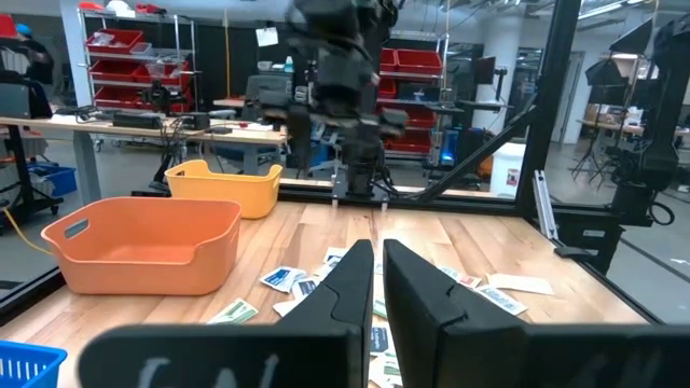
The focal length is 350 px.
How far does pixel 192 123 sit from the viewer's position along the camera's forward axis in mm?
2082

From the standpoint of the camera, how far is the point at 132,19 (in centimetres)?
433.5

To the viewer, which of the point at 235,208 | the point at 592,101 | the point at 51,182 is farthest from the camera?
the point at 592,101

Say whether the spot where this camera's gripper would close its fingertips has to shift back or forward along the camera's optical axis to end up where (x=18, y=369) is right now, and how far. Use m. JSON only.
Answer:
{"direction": "forward", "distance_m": 0.149}

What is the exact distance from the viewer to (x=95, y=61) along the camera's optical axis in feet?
13.855

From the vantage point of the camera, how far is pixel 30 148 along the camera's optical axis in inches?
100.57

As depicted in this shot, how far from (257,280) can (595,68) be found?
18.290 feet

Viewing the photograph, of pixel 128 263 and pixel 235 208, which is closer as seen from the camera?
pixel 128 263

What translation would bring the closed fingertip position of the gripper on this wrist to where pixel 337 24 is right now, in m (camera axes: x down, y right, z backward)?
(-0.209, -0.021, -0.272)

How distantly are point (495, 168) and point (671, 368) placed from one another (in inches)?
149.73

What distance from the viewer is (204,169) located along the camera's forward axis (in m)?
0.754

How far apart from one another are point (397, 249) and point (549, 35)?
75.2 cm

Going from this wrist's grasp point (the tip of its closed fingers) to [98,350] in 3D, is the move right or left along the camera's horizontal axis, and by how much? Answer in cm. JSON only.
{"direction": "left", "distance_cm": 3.4}

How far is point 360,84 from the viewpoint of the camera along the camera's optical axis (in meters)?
0.394

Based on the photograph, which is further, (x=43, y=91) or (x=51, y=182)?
(x=51, y=182)

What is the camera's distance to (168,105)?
8.198ft

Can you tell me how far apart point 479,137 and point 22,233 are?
414.3 centimetres

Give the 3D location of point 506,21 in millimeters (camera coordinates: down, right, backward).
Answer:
(-2096, 1882, -4113)

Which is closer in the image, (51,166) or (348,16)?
(348,16)

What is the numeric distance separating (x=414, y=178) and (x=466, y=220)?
10.190 feet

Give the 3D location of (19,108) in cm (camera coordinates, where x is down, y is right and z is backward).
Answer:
(-52.2, -192.5, -202.9)

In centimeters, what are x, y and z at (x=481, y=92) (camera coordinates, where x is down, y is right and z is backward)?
(-124.3, 157.8, -410.9)

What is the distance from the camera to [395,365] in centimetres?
32.8

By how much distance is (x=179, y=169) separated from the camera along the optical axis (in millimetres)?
693

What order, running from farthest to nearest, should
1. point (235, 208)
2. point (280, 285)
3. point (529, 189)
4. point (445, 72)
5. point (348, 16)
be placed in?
point (445, 72) → point (529, 189) → point (235, 208) → point (280, 285) → point (348, 16)

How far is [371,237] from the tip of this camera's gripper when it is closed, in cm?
50.6

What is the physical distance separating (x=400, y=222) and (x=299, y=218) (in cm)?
19.9
